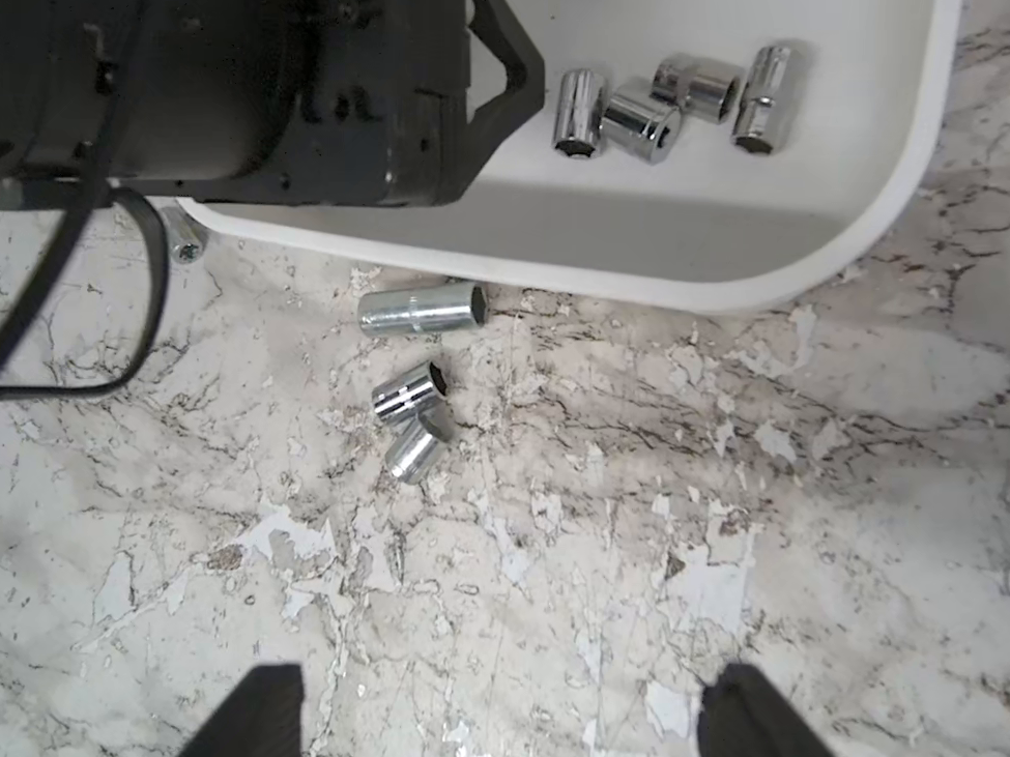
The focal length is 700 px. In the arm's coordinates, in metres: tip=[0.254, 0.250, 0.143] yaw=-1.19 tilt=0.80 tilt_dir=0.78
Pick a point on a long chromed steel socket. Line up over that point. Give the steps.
Long chromed steel socket: pixel (422, 312)
Where the gripper would land: (649, 603)
Gap right in the image ≈ -0.077 m
Gap up in the image ≈ 0.092 m
Image right, in the arm's axes = (cos(yaw), sin(yaw)) = (cos(-1.19), sin(-1.19)) = (0.372, -0.928)
Image up, in the arm's axes = (-sin(yaw), cos(yaw)) = (0.928, 0.372)
Move = gap right × image right + gap up × image up = -0.077 × (0.372, -0.928) + 0.092 × (0.928, 0.372) = (0.057, 0.106) m
Goal = tip + move = (0.254, 0.250) + (0.057, 0.106) = (0.311, 0.356) m
Length of the move = √(0.057² + 0.106²) = 0.120 m
Lined up to begin with (within 0.02 m)? 0.120 ≥ 0.02, so no
